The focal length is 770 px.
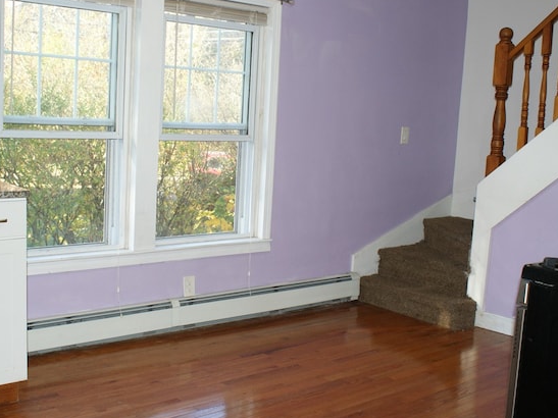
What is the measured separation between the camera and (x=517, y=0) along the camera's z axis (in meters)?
5.64

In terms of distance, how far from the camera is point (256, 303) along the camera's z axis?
481 centimetres

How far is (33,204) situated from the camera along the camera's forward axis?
13.0 ft

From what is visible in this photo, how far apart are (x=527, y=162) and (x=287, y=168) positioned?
1465mm

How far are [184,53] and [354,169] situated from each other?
1548 millimetres

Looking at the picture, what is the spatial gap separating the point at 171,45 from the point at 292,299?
1.79 m

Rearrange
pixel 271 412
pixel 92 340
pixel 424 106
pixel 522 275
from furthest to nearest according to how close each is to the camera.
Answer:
pixel 424 106
pixel 92 340
pixel 271 412
pixel 522 275

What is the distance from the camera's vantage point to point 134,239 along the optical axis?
4.24 metres

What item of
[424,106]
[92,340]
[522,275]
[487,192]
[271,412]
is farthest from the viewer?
[424,106]

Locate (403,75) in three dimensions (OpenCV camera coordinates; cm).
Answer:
(89, -95, 552)

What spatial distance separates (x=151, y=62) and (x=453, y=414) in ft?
7.73

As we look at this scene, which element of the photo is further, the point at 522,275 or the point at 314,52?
the point at 314,52

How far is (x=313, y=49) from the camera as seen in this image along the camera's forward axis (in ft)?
16.1

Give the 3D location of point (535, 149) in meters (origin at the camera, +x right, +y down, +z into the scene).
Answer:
(1.52, -0.35, 4.60)

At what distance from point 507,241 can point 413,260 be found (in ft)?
2.52

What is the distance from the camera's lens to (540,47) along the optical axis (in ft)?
18.2

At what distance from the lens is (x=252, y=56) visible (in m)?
4.70

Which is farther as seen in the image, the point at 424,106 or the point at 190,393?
the point at 424,106

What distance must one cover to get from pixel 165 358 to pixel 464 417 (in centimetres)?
152

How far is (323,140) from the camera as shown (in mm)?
5092

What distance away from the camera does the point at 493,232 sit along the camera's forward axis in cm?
485

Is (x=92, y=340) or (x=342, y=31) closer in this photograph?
(x=92, y=340)

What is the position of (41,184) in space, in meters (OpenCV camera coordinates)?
(-1.23, -0.13, 3.97)
